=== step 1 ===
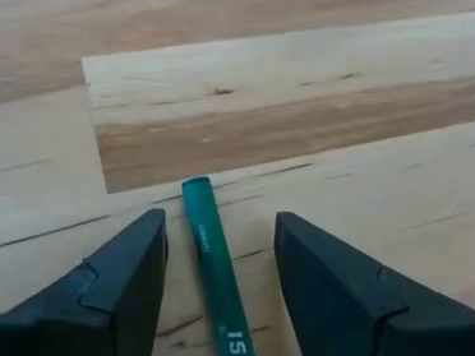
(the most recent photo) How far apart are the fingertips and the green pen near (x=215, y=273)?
28 millimeters, roughly.
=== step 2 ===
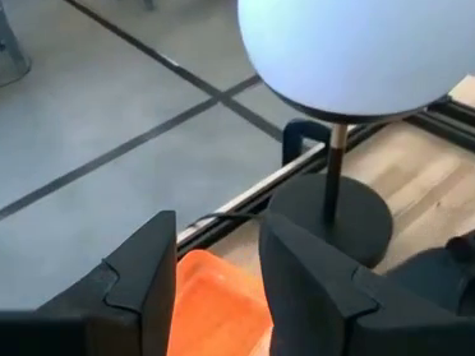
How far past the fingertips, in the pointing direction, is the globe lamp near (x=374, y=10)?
Looks like 198 millimeters.
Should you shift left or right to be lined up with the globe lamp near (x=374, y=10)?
Right, judging by the image.
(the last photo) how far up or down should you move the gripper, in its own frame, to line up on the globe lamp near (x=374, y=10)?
57 millimeters up in the wrist view.
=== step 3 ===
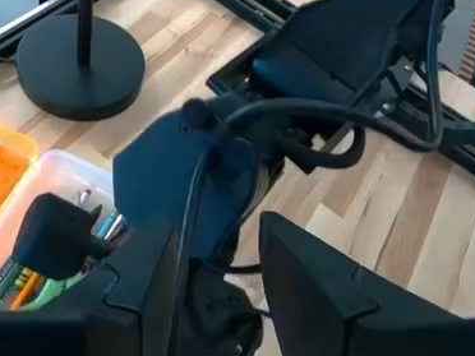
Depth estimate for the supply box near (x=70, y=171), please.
Roughly 454 millimeters from the viewpoint.
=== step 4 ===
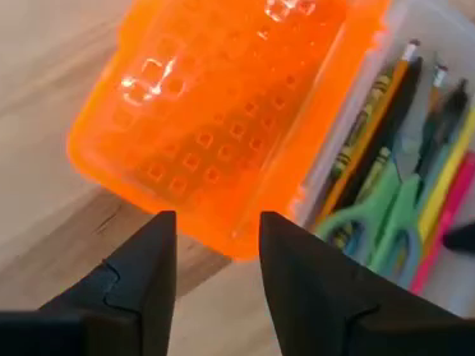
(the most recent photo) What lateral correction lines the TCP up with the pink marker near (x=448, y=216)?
182 millimeters right or so.
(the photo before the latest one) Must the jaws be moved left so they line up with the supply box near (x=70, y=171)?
Yes.
